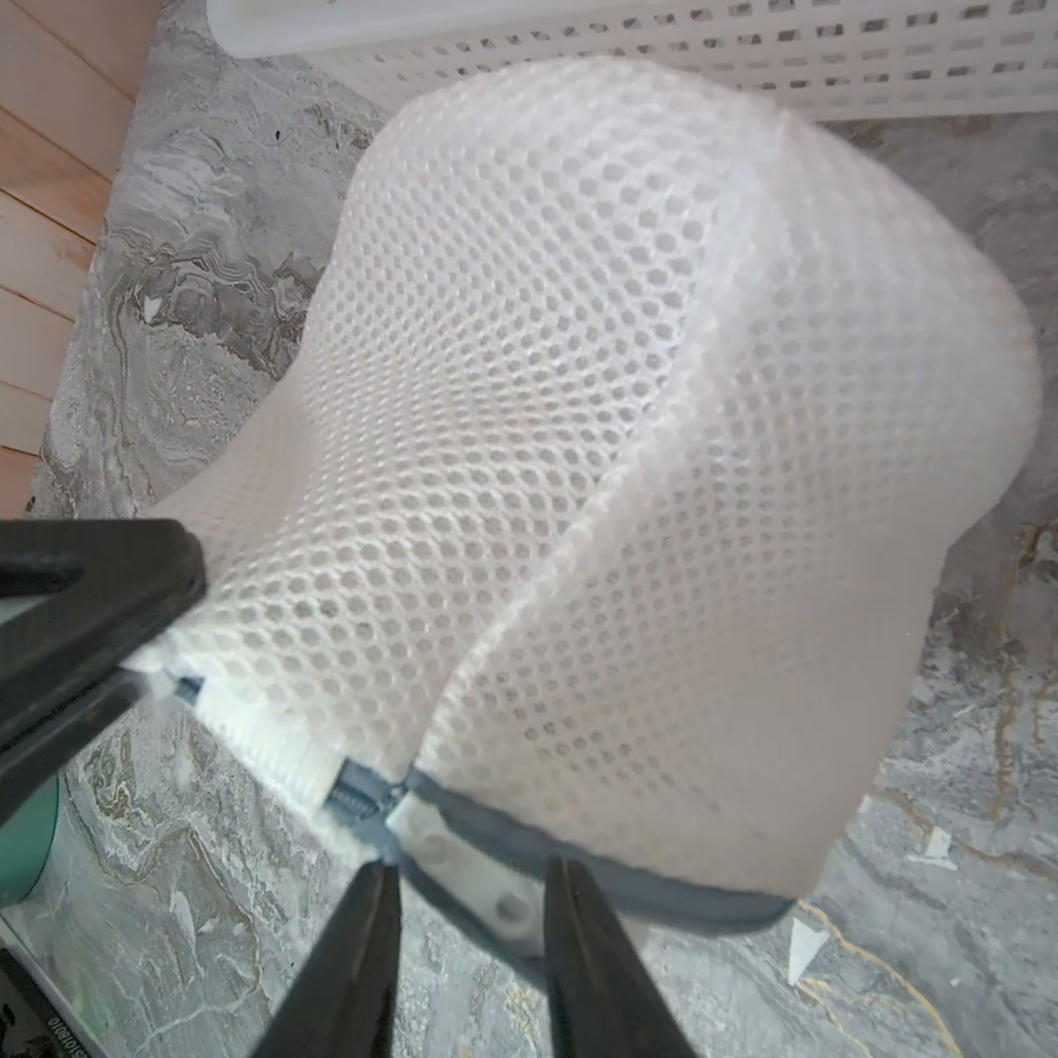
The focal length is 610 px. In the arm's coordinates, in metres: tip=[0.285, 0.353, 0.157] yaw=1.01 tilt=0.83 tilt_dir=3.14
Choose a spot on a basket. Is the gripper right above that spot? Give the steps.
Basket: at (851, 59)
Where the gripper would land: (686, 778)
Offset right in the image ~ 0.071 m
Offset up in the image ~ 0.201 m
Image right, in the arm's axes = (cos(yaw), sin(yaw)) = (cos(1.01), sin(1.01)) = (0.532, 0.847)
Image up, in the arm's axes = (-sin(yaw), cos(yaw)) = (-0.847, 0.532)
Move = offset right * image right + offset up * image up = 0.071 * (0.532, 0.847) + 0.201 * (-0.847, 0.532) = (-0.132, 0.167) m
Goal = tip + move = (0.285, 0.353) + (-0.132, 0.167) = (0.153, 0.520) m
Distance to move = sqrt((-0.132)**2 + 0.167**2) = 0.213 m
Lined up (within 0.02 m)? 0.213 >= 0.02, so no
